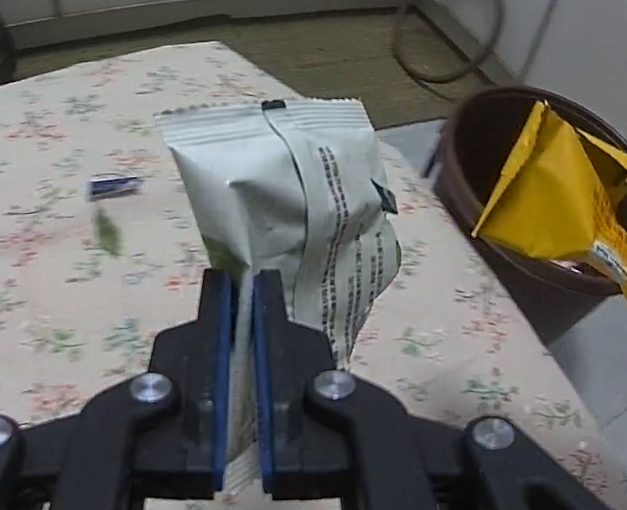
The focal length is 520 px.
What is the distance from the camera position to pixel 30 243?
0.344 metres

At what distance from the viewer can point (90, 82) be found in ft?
1.494

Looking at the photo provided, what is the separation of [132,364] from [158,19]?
2.655 feet

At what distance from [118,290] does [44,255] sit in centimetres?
6.5

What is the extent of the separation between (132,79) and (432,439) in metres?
0.484

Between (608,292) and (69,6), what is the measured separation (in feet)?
3.085

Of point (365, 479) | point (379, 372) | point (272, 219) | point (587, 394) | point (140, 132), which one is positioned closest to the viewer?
point (365, 479)

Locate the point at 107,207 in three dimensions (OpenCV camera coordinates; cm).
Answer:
(-15.8, -3.4, 37.5)

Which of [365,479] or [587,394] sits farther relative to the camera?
[587,394]

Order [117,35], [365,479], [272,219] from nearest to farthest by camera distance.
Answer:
1. [365,479]
2. [272,219]
3. [117,35]

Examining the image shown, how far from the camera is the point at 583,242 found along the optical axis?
0.177m

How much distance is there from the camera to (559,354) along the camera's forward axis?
662 mm

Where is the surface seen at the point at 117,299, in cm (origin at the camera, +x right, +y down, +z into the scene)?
(-13.2, 3.4, 33.7)

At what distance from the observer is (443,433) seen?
3.01 inches

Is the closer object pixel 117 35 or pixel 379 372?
pixel 379 372

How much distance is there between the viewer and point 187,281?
355mm

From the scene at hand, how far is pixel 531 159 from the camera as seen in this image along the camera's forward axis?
0.183m

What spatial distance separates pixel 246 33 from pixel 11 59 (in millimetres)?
480

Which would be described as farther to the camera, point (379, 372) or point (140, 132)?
point (140, 132)

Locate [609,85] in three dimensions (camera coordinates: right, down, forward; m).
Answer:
(0.482, -0.240, 0.693)

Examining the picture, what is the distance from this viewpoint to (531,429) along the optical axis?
32.7 centimetres

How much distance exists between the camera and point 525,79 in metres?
0.868

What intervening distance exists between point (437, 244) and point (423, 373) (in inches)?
4.44
